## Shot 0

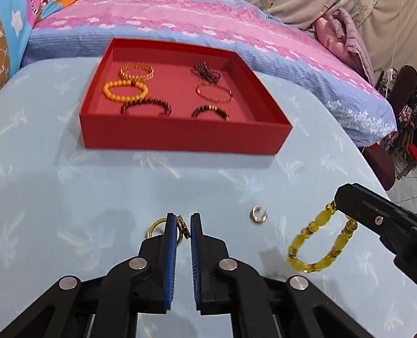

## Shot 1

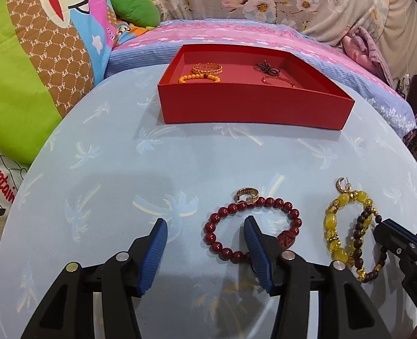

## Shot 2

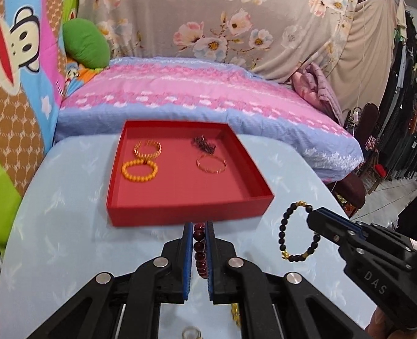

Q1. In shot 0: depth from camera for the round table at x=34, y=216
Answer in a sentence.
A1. Along the camera's viewing axis, the round table at x=34, y=216 is 160 mm out.

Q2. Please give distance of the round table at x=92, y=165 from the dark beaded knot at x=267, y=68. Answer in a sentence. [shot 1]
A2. A string stretched from the round table at x=92, y=165 to the dark beaded knot at x=267, y=68 would measure 356 mm.

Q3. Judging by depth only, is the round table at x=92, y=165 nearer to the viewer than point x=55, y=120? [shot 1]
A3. yes

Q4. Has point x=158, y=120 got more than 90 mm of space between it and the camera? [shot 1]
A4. yes

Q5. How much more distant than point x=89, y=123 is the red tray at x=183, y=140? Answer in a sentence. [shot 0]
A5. The depth of the red tray at x=183, y=140 exceeds that of point x=89, y=123 by 45 mm.

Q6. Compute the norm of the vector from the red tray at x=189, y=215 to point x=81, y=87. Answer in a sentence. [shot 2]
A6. A straight line from the red tray at x=189, y=215 to point x=81, y=87 would be 639 mm long.

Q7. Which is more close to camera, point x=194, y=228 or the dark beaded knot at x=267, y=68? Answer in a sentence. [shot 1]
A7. Measured from the camera, the closer of point x=194, y=228 and the dark beaded knot at x=267, y=68 is point x=194, y=228.

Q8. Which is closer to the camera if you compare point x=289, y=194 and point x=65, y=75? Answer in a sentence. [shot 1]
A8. Of point x=65, y=75 and point x=289, y=194, the one nearer the lens is point x=289, y=194.

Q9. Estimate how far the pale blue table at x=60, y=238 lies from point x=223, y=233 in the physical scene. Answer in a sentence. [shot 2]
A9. The distance separating point x=223, y=233 and the pale blue table at x=60, y=238 is roughly 246 mm.

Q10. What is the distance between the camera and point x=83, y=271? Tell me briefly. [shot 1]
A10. Point x=83, y=271 lies at roughly 60 mm from the camera.

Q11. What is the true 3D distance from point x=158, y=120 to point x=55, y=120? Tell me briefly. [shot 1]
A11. Going straight from point x=158, y=120 to point x=55, y=120 covers 203 mm.

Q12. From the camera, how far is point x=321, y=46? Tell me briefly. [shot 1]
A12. The depth of point x=321, y=46 is 729 mm.

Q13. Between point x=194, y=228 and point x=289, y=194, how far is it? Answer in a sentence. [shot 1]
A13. The real-world distance between point x=289, y=194 and point x=194, y=228 is approximately 83 mm.

